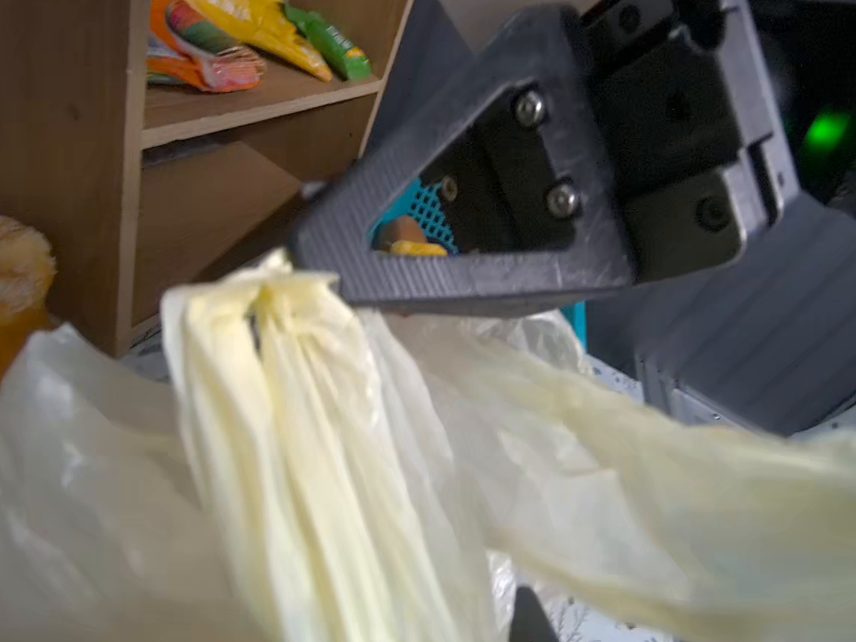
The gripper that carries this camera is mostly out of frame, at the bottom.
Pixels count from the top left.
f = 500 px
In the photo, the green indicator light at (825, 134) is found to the right of the gripper.
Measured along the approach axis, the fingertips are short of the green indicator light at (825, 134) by 5 inches.
